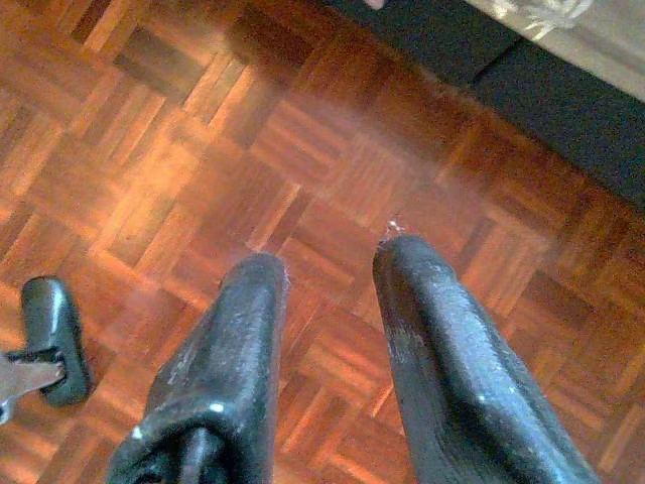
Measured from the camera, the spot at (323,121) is 674 mm away.
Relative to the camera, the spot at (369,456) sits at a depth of 708 mm.
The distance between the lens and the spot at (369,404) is 701 mm.
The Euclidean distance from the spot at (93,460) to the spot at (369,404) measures 471 mm.
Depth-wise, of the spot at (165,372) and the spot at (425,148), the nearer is the spot at (165,372).
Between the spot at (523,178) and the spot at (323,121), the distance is 372 mm.
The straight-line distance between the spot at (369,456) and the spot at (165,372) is 751 mm.
